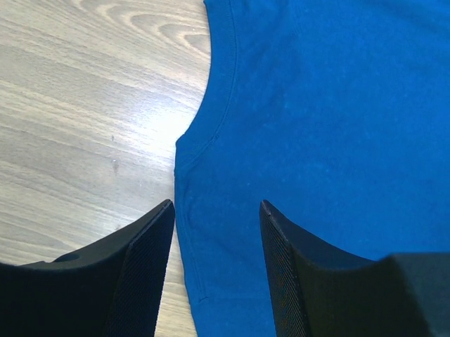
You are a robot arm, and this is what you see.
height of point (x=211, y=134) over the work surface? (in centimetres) 0.0 cm
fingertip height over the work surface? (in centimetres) 10.2 cm
